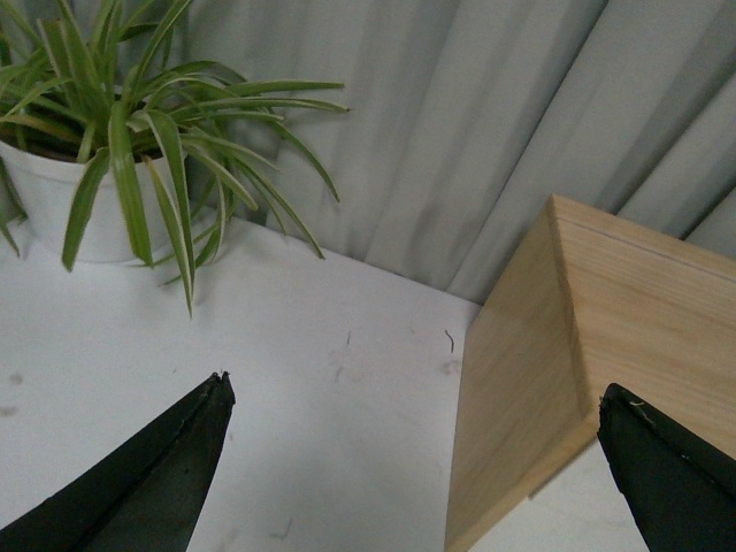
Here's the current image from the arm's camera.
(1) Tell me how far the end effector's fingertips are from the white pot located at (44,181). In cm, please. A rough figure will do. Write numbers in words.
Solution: Forty-three centimetres
